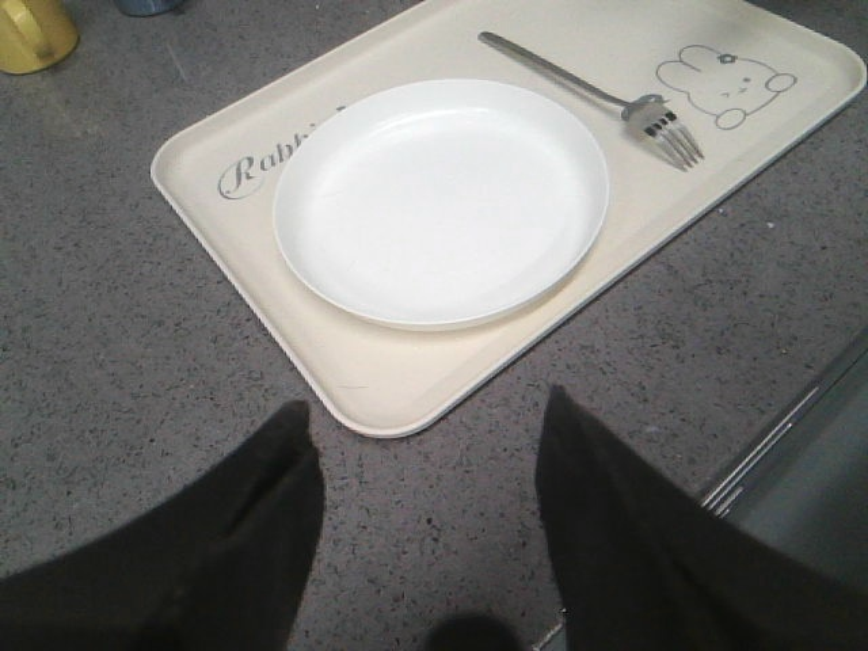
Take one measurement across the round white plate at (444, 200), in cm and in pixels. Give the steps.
Actual size ≈ 18.0 cm
Edge pixels: (276, 218), (608, 190)
Size in pixels = √((608 − 276)² + (218 − 190)²) = 333 px
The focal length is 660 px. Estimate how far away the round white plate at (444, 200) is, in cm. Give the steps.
Distance from the camera = focal length × actual size ÷ size in pixels = 660 × 18.0 ÷ 333 = 35.7 cm
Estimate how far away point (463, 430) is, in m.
0.298
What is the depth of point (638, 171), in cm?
37.7
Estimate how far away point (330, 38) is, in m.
0.495
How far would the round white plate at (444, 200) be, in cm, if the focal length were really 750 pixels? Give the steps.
Distance from the camera = focal length × actual size ÷ size in pixels = 750 × 18.0 ÷ 333 = 40.5 cm
